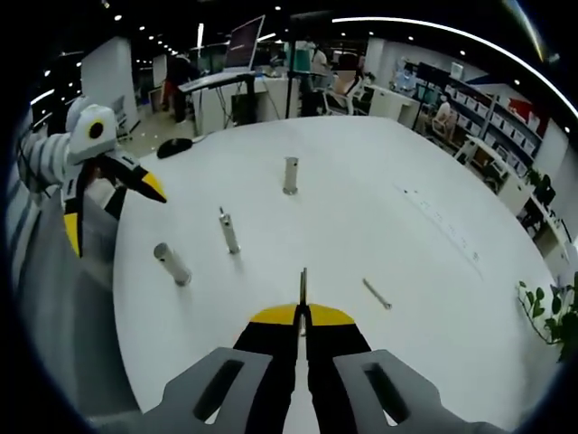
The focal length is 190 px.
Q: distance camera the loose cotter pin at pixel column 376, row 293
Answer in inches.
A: Approximately 8.6 inches
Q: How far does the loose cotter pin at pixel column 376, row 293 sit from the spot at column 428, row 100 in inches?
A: Approximately 157.0 inches
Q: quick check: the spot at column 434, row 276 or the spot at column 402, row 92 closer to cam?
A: The spot at column 434, row 276
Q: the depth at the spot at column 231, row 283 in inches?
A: Approximately 8.5 inches
